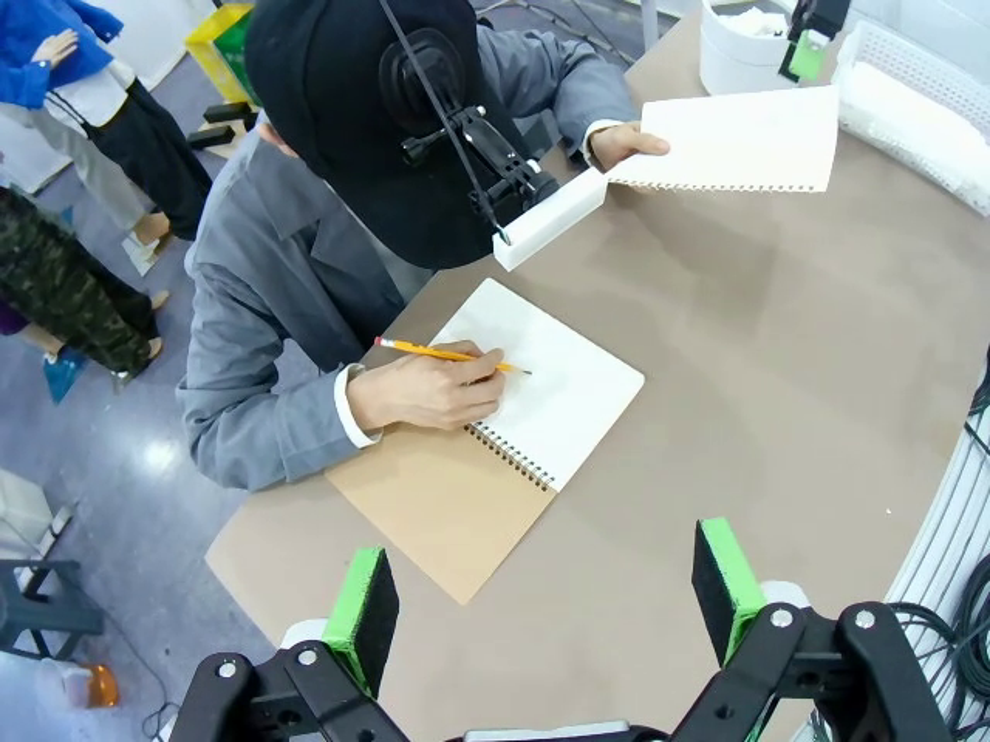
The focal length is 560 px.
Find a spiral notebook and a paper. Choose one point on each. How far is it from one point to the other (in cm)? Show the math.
Spiral notebook: at (458, 495), depth ≈ 53.8 cm
Paper: at (768, 139), depth ≈ 41.4 cm
Offset in the image plane ≈ 42.0 cm
Depth offset = 53.8 − 41.4 = 12.4 cm
Total distance = √(offset in the image plane² + depth offset²) = √(42.0² + 12.4²) = 43.8 cm
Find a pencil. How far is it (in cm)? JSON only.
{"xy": [404, 347], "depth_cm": 53.1}
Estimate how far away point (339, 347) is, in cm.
69.3
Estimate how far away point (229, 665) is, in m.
0.087
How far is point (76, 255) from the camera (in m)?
1.389
